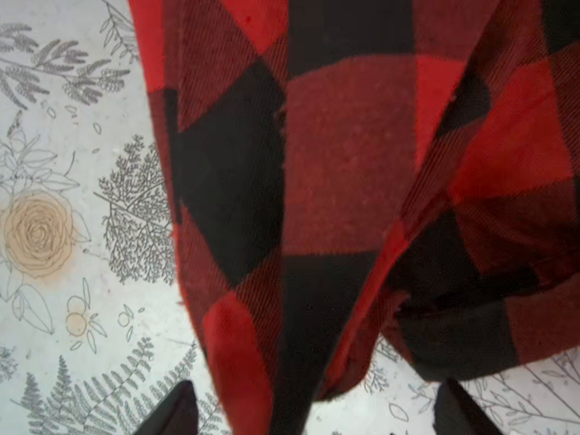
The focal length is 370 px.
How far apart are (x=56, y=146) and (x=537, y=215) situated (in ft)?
0.682

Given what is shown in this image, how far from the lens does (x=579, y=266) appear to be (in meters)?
0.122

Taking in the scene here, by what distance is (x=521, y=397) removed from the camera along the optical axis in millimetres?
147

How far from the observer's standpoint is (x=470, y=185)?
0.132m

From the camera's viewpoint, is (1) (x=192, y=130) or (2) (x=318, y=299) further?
(1) (x=192, y=130)

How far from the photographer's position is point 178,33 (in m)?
0.104

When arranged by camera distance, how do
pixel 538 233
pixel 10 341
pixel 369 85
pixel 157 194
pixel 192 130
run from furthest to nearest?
1. pixel 10 341
2. pixel 157 194
3. pixel 538 233
4. pixel 192 130
5. pixel 369 85

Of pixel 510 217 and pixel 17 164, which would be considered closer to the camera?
pixel 510 217

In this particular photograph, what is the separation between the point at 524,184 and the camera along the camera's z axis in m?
0.123

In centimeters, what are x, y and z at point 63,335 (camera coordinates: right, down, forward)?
(-10.6, 5.1, 18.8)

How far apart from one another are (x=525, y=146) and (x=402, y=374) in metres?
0.097

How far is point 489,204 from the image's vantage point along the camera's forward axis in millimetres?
132

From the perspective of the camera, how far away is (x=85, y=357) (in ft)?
0.610

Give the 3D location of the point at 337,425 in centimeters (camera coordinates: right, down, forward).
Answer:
(2.1, 8.2, 16.3)

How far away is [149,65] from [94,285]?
114 millimetres

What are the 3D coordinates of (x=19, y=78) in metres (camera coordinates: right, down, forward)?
(-0.129, -0.063, 0.184)

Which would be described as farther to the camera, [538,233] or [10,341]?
[10,341]

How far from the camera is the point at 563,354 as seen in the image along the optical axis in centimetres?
14.3

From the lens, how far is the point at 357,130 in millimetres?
81

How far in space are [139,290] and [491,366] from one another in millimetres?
150

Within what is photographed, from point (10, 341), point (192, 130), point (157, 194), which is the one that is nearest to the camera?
point (192, 130)

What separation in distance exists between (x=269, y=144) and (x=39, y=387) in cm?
17.3

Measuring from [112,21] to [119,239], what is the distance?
0.310 feet
